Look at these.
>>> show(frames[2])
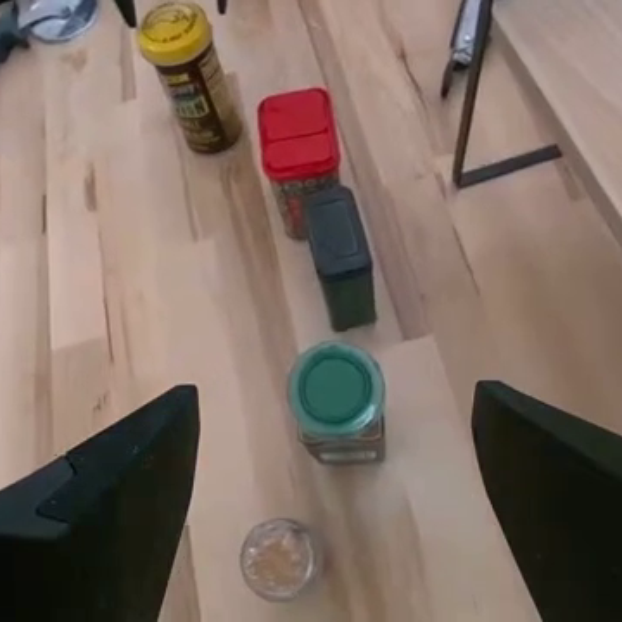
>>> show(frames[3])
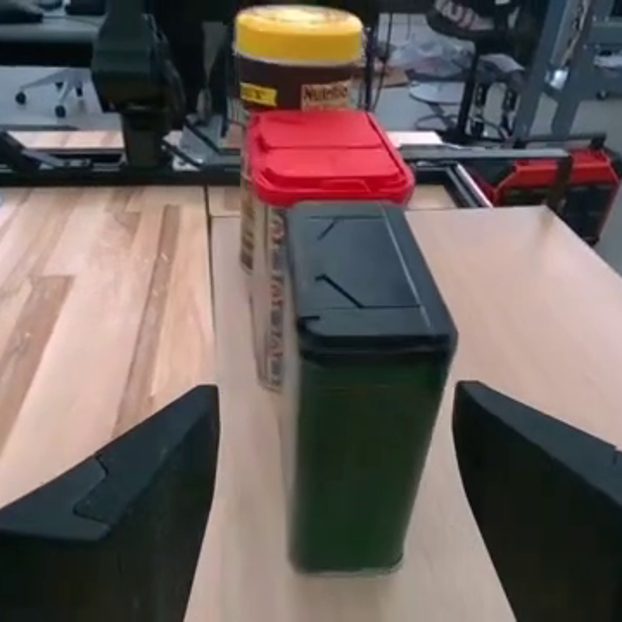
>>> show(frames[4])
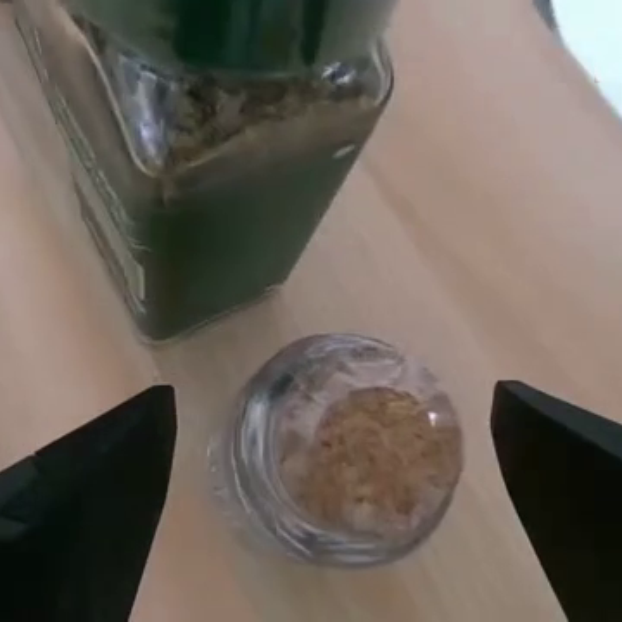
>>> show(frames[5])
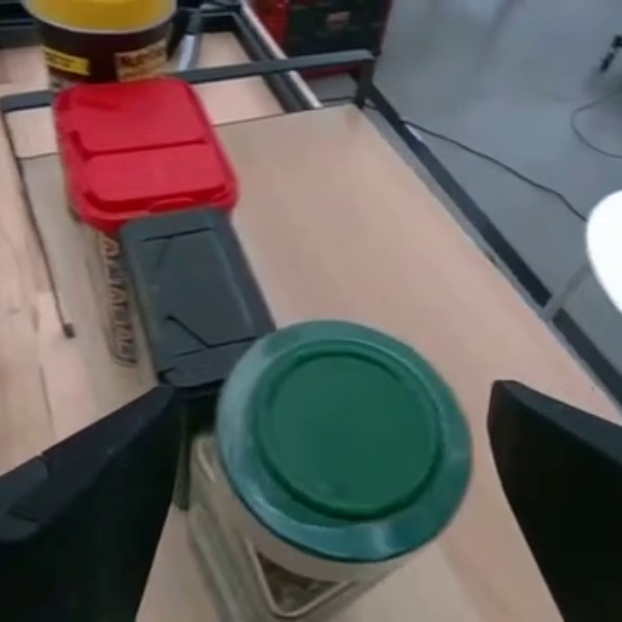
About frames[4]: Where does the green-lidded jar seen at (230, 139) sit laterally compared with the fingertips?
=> It comes to 18 mm left.
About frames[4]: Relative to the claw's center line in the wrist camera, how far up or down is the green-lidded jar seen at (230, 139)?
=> That's 51 mm up, gripper frame.
